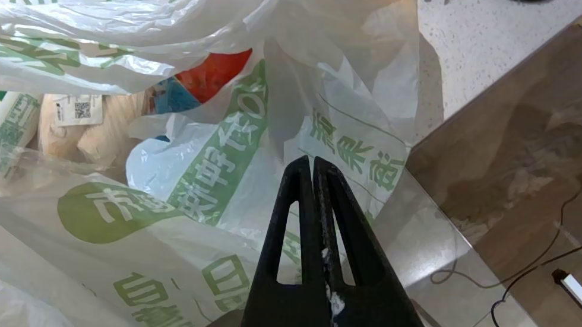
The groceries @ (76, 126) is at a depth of 0.312 m.
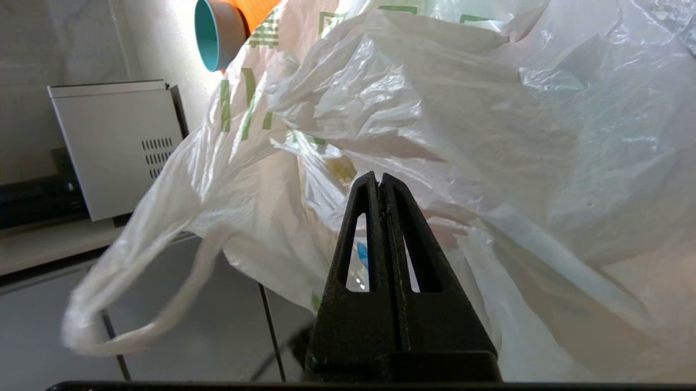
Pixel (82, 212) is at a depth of 1.039 m.
